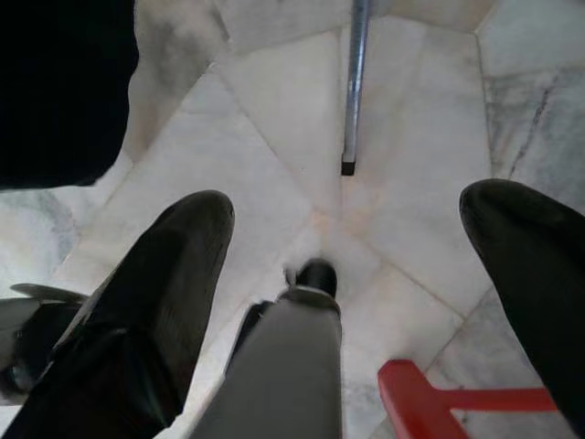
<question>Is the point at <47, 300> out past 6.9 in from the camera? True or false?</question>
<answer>true</answer>
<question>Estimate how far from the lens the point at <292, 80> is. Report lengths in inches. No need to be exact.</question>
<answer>It's roughly 25 in from the lens.</answer>
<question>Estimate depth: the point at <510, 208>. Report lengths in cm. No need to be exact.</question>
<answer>I'd estimate 8 cm.</answer>
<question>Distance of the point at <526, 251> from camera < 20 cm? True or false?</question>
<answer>true</answer>
